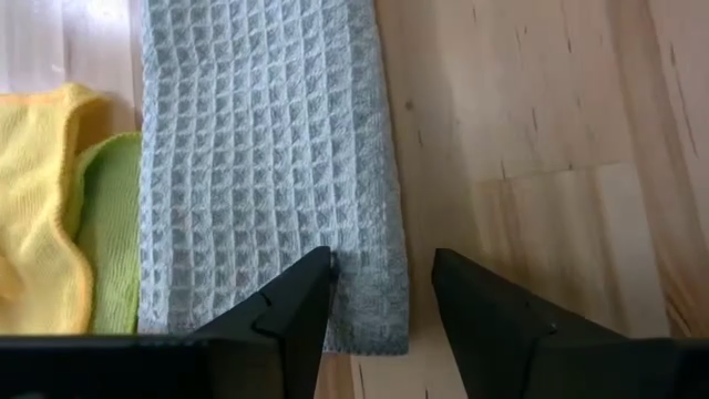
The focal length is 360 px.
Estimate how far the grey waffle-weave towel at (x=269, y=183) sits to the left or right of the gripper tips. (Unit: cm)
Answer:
3.8cm to the left
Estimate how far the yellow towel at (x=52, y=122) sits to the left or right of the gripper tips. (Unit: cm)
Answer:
14.7cm to the left
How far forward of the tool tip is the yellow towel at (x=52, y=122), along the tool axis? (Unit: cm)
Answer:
Approximately 6.5cm
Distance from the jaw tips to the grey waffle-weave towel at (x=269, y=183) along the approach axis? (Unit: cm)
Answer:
Approximately 1.3cm
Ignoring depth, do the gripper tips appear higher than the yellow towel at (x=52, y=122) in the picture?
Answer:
No
